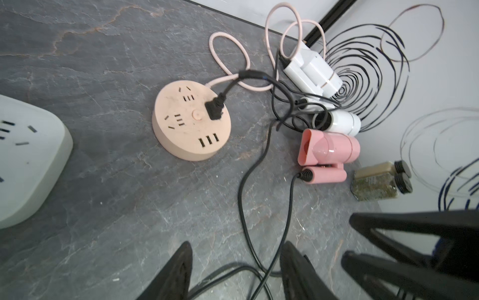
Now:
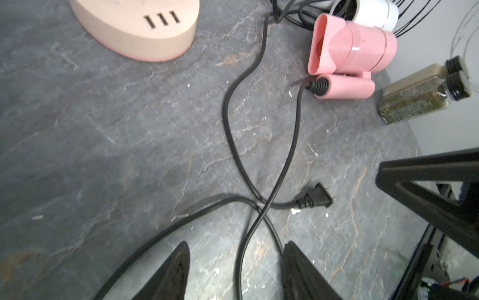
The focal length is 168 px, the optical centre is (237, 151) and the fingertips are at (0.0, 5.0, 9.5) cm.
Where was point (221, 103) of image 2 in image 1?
[237, 189]
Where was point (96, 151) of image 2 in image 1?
[156, 228]
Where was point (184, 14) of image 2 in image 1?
[221, 135]
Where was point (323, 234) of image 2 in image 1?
out of view
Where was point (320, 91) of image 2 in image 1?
[307, 179]
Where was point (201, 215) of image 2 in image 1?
[219, 281]
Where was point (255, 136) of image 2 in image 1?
[259, 214]
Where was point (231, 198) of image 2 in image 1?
[241, 267]
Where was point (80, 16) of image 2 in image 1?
[159, 137]
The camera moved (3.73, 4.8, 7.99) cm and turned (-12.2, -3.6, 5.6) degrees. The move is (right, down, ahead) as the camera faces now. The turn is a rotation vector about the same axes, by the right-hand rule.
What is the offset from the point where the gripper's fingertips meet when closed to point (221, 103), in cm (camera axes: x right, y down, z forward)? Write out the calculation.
In image 1: (237, 189)
Lens distortion: small, but non-square pixels can throw off triangulation
Estimated depth ≈ 19.1 cm
Right of the camera ≈ -1.9 cm
Down from the camera ≈ -5.1 cm
Offset = (right, down, depth) − fingertips = (-1.9, -5.1, 19.1) − (0.0, 5.0, 9.5) = (-1.9, -10.1, 9.6) cm
Between the fingers? no
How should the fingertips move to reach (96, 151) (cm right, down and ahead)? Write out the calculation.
In image 1: (156, 228)
Lens distortion: small
Corrected for the turn = (156, 228) rotated by (12.2, 3.6, -5.6) degrees = (179, 193)
Shift in x = 179 − 96 = 83 px
Pixels from centre = 179 − 237 = -58 px
Depth = (focal length × move right − pixels from centre × move ahead) / shift = (168 × 3.73 − (-58) × 7.99) / 83 = (626.64 − (-463.42)) / 83 = 1090.06 / 83 = 13.1 cm
Right of the camera = (x − centre x) × depth / focal length = (96 − 237) × 13.1 / 168 = -11.0 cm
Down from the camera = (y − centre y) × depth / focal length = (151 − 151) × 13.1 / 168 = 0.0 cm
Offset = (right, down, depth) − fingertips = (-11.0, 0.0, 13.1) − (0.0, 5.0, 9.5) = (-11.0, -5.0, 3.6) cm
Between the fingers? no
